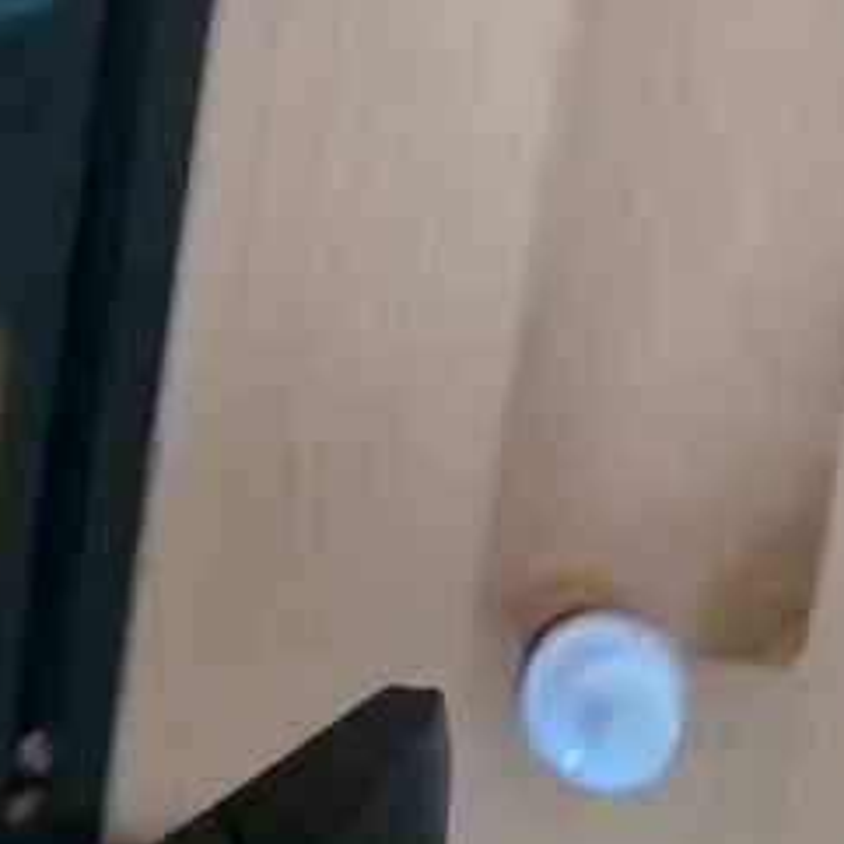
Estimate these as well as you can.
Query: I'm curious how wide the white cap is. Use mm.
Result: 17 millimeters
